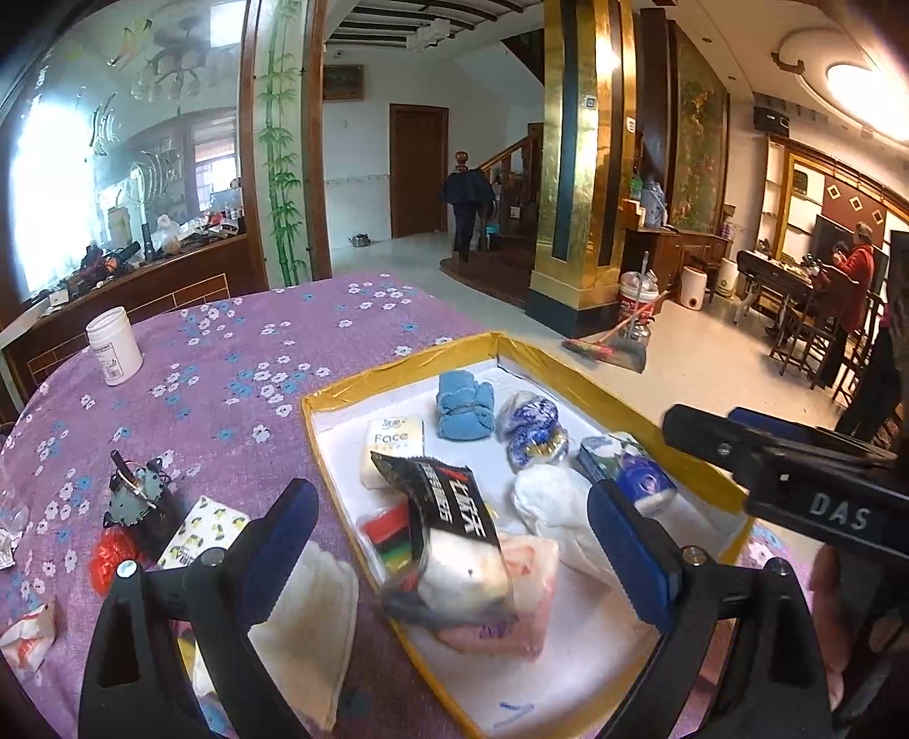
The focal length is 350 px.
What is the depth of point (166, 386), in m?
0.372
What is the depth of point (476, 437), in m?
0.298
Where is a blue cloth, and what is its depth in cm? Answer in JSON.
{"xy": [465, 403], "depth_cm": 29.2}
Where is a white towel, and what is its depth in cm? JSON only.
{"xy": [304, 642], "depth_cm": 14.3}
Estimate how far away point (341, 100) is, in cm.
323.5
